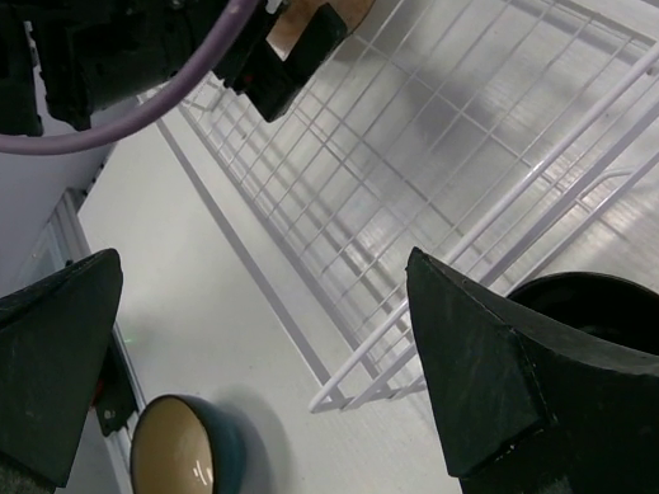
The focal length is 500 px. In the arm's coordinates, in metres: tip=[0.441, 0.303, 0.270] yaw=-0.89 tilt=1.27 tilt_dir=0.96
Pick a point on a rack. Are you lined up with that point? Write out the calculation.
Rack: pixel (488, 127)
Where the gripper would land if lowered straight down: (527, 310)
Offset right in the picture ≈ -0.009 m
Offset up in the picture ≈ 0.133 m
Picture right, in the arm's axes = (cos(yaw), sin(yaw)) = (cos(-0.89), sin(-0.89)) = (0.629, -0.777)
Picture up, in the arm's axes = (-sin(yaw), cos(yaw)) = (0.777, 0.629)
Move = offset right × picture right + offset up × picture up = -0.009 × (0.629, -0.777) + 0.133 × (0.777, 0.629) = (0.098, 0.091) m
New position = tip + move = (0.441, 0.303) + (0.098, 0.091) = (0.539, 0.394) m
Distance to move = √(0.098² + 0.091²) = 0.134 m
Lined up (within 0.02 m)? 0.134 ≥ 0.02, so no
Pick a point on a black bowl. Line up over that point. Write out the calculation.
Black bowl: pixel (608, 307)
Where the gripper would land if lowered straight down: (527, 310)
Offset right in the picture ≈ 0.053 m
Offset up in the picture ≈ -0.003 m
Picture right, in the arm's axes = (cos(yaw), sin(yaw)) = (cos(-0.89), sin(-0.89)) = (0.629, -0.777)
Picture up, in the arm's axes = (-sin(yaw), cos(yaw)) = (0.777, 0.629)
Move = offset right × picture right + offset up × picture up = 0.053 × (0.629, -0.777) + (-0.003) × (0.777, 0.629) = (0.031, -0.043) m
New position = tip + move = (0.441, 0.303) + (0.031, -0.043) = (0.472, 0.260) m
Distance to move = √(0.031² + (-0.043)²) = 0.053 m
Already lined up (within 0.02 m)? 0.053 ≥ 0.02, so no
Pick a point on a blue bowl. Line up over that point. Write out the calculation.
Blue bowl: pixel (188, 453)
Where the gripper would land if lowered straight down: (527, 310)
Offset right in the picture ≈ -0.326 m
Offset up in the picture ≈ -0.126 m
Picture right, in the arm's axes = (cos(yaw), sin(yaw)) = (cos(-0.89), sin(-0.89)) = (0.629, -0.777)
Picture up, in the arm's axes = (-sin(yaw), cos(yaw)) = (0.777, 0.629)
Move = offset right × picture right + offset up × picture up = -0.326 × (0.629, -0.777) + (-0.126) × (0.777, 0.629) = (-0.303, 0.174) m
New position = tip + move = (0.441, 0.303) + (-0.303, 0.174) = (0.138, 0.477) m
Distance to move = √((-0.303)² + 0.174²) = 0.349 m
Already lined up (within 0.02 m)? 0.349 ≥ 0.02, so no
